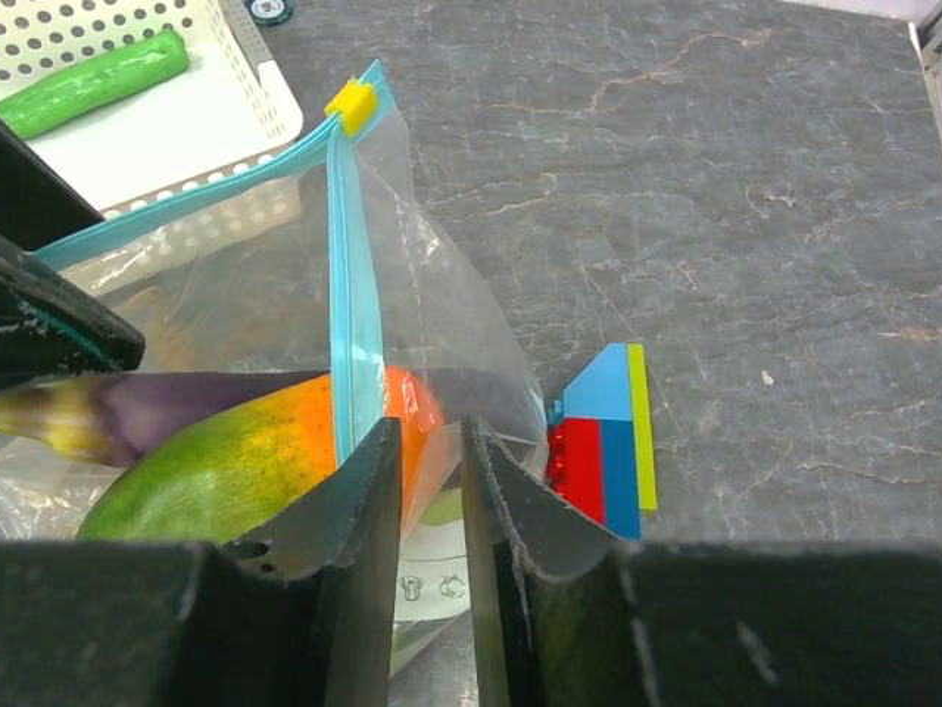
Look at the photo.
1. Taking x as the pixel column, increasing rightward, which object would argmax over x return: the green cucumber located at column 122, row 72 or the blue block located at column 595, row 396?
the blue block
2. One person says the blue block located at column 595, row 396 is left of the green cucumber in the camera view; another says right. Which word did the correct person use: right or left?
right
